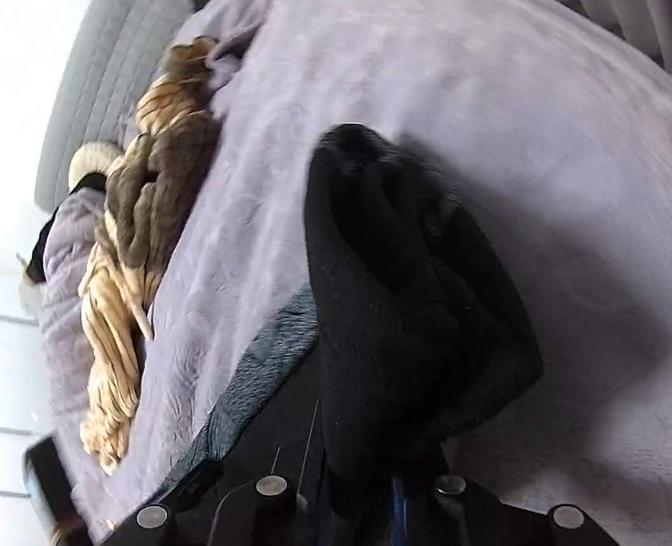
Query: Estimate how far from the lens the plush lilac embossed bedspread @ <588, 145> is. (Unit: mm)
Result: 111
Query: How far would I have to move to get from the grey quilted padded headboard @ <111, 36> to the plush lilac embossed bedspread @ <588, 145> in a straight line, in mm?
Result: 1615
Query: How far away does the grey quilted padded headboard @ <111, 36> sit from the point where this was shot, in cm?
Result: 110.3
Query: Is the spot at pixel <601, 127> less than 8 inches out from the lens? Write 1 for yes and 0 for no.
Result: 1
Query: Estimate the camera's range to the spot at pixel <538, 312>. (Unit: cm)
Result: 11.8
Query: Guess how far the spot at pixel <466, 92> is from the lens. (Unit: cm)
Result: 15.7
